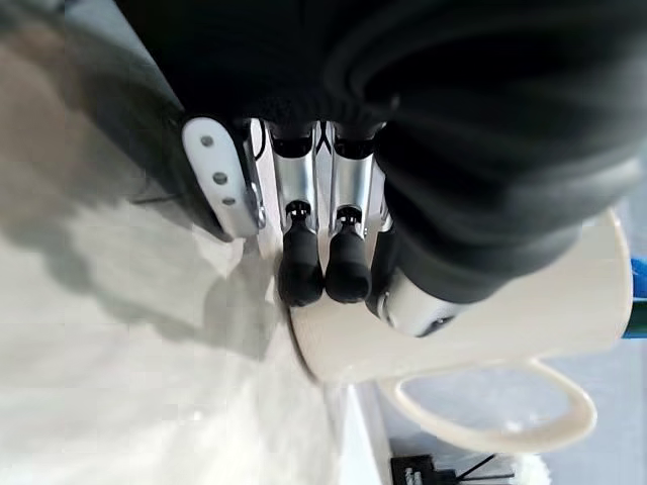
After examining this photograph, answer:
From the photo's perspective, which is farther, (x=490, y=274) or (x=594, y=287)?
(x=594, y=287)

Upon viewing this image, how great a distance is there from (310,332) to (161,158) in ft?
0.36

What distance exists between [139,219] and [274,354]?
0.09 m

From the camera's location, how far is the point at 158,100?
0.11 metres

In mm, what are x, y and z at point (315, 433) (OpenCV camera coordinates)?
(-8, 93, 171)

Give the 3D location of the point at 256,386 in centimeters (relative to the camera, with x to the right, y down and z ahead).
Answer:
(-2.7, 4.5, 11.5)

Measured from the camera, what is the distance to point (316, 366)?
175mm

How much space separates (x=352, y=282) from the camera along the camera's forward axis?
0.392 feet

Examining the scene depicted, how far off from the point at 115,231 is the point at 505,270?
0.291 ft

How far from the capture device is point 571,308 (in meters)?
0.14

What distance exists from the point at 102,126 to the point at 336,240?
8.7 centimetres

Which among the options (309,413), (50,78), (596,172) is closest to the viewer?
(596,172)

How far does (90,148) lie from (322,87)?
0.06 m

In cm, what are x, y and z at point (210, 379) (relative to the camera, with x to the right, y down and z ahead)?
(-3.5, 3.4, 9.2)

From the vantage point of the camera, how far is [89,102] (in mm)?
78

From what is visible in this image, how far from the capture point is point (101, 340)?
0.07 meters

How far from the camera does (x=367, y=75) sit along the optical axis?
0.178 feet

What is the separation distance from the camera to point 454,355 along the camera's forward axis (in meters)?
0.16

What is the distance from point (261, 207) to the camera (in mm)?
108

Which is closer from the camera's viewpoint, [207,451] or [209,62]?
[209,62]

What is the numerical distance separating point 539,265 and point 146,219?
96 mm

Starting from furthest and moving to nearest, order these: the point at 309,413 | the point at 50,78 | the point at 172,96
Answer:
1. the point at 309,413
2. the point at 172,96
3. the point at 50,78

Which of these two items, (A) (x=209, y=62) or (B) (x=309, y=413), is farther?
(B) (x=309, y=413)
